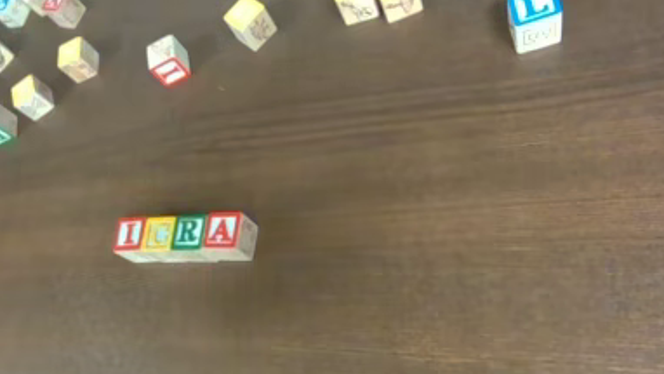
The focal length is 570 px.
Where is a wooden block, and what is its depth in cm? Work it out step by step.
Position in the image: (249, 23)
Edges: (234, 5), (267, 38)
Size in the image = sqrt((267 - 234)^2 + (38 - 5)^2) = 47 px
Physical size: about 4.2 cm
Distance = focal length * physical size / size in the image = 570 * 4.2 / 47 = 50.9 cm
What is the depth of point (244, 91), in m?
0.521
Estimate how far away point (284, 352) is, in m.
0.416
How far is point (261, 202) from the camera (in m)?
0.470
